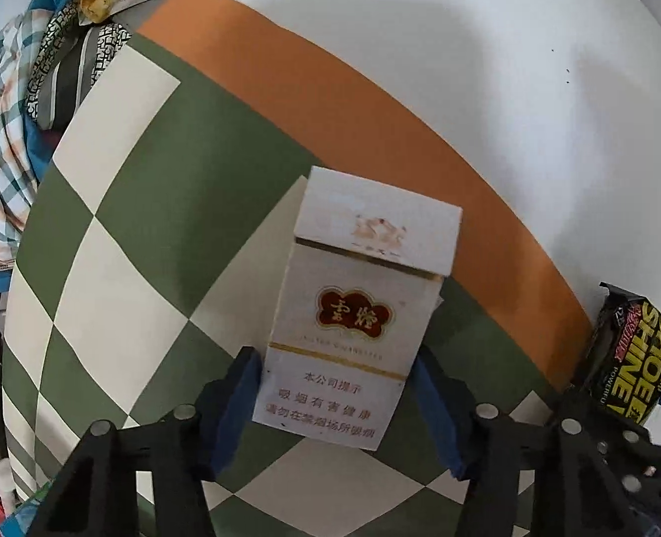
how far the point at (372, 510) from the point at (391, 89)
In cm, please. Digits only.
18.9
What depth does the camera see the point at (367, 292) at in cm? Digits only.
10.1
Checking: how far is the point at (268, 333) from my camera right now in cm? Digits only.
10.9
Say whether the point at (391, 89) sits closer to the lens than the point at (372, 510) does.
yes
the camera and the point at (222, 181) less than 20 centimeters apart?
yes
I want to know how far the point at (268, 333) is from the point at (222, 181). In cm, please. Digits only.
5.7
